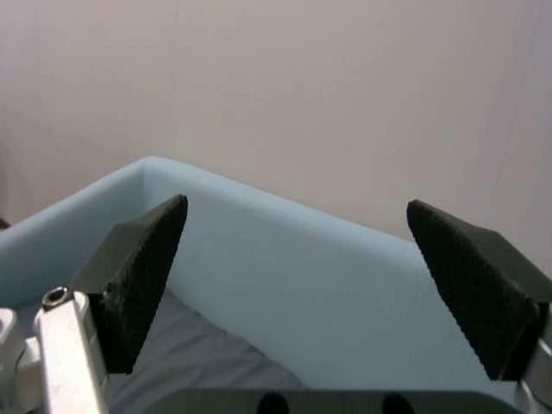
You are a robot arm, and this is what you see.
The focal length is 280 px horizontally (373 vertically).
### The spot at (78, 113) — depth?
The distance from the camera to the spot at (78, 113) is 4.8 feet.

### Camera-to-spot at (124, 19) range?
The z-distance from the camera to the spot at (124, 19) is 4.0 feet.

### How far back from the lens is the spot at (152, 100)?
The range from the camera to the spot at (152, 100) is 3.9 feet.

